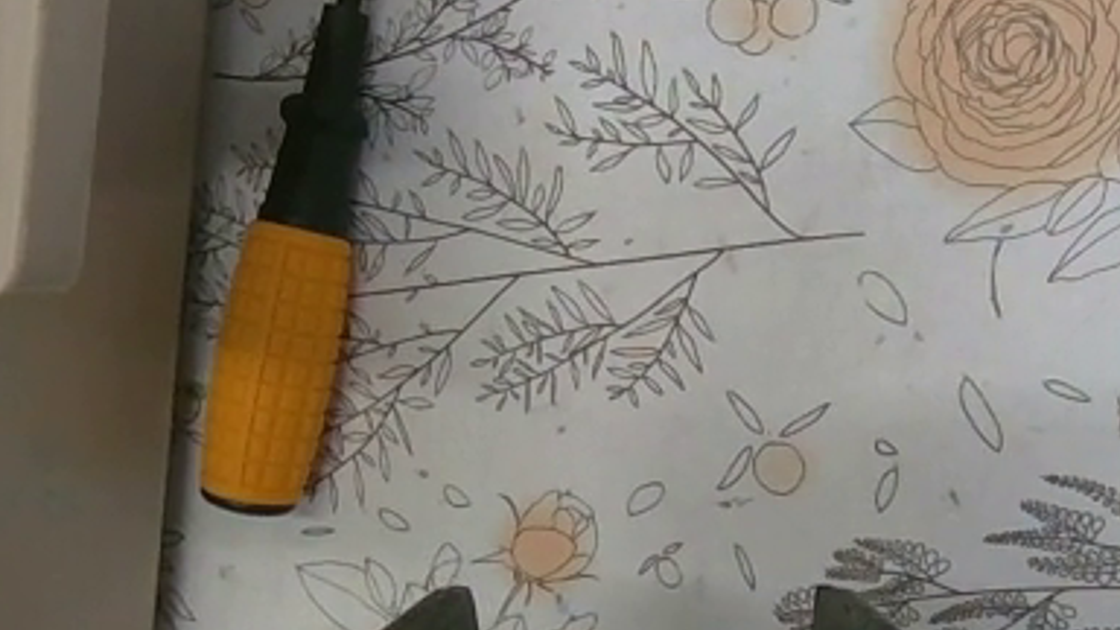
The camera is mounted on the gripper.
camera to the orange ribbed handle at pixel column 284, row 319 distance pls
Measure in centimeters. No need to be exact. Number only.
21
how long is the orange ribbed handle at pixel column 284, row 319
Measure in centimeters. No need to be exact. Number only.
5
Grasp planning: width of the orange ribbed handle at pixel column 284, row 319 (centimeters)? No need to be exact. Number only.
2
